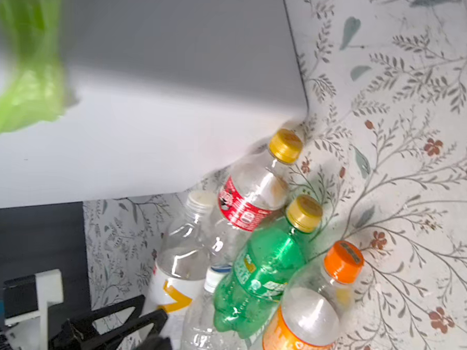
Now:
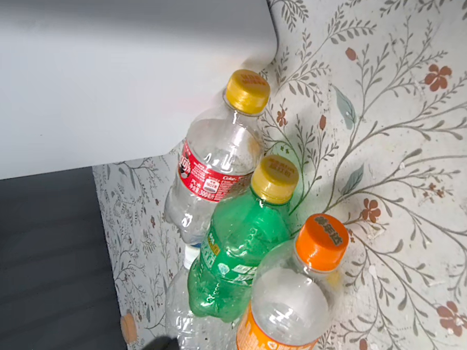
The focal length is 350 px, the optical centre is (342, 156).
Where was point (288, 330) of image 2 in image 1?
[313, 332]
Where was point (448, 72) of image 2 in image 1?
[440, 144]
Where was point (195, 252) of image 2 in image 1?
[222, 275]
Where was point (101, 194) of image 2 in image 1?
[91, 228]
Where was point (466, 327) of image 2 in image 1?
[450, 325]
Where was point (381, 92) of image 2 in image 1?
[391, 153]
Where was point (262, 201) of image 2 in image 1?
[295, 229]
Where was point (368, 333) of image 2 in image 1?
[372, 340]
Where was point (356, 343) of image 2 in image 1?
[360, 349]
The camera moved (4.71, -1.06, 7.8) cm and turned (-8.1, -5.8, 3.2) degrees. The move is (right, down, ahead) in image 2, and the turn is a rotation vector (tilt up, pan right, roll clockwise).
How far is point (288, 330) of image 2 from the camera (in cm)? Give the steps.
Same point in image 1: (313, 332)
Lens distortion: small, but non-square pixels can throw off triangulation
Estimated depth ≈ 22.0 cm
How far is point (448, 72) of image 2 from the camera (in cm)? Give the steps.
Same point in image 1: (440, 144)
Lens distortion: small
With the camera's turn undone = (440, 144) rotated by (8.1, 5.8, -3.2) degrees = (479, 86)
Disparity in x = 479 − 448 = 31 px
Pixels from centre = 479 − 342 = 137 px
Depth = (focal length × move right − pixels from centre × move ahead) / disparity = (350 × 4.71 − 137 × 7.8) / 31 = (1648.5 − 1068.6) / 31 = 579.9 / 31 = 18.7 cm
